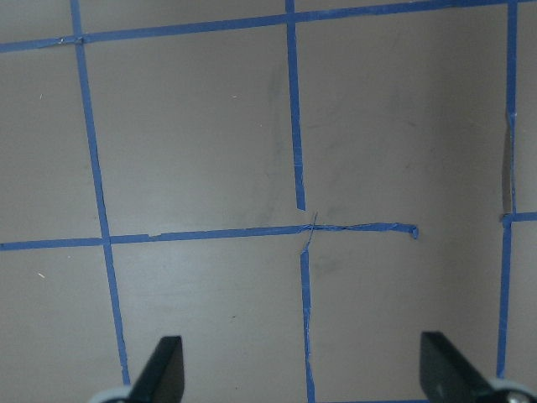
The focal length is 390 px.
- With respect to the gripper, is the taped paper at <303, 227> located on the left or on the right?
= right
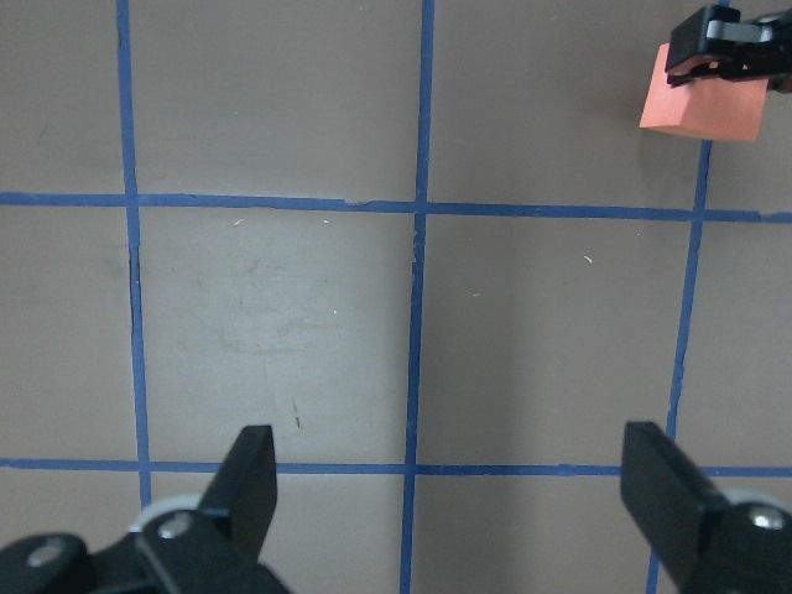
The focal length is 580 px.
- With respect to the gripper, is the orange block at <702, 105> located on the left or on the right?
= right
